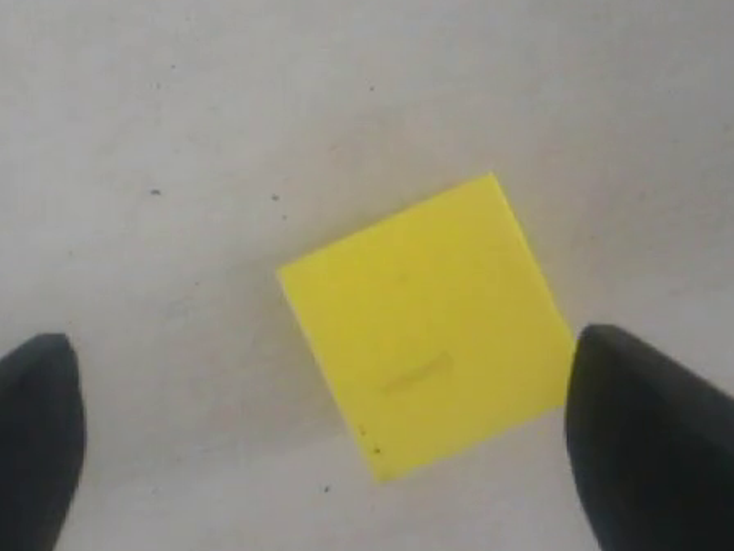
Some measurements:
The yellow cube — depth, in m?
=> 0.196 meters
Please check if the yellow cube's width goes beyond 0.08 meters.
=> no
